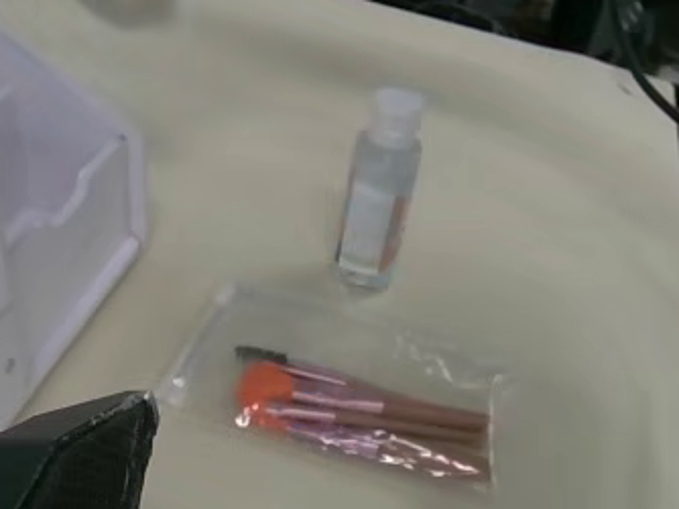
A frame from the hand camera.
### I need the length of the white-capped bottle at <385, 159>. Measure in m.
0.101

### Can the hand, opened 0.062 m, get around the white-capped bottle at <385, 159>?
Yes

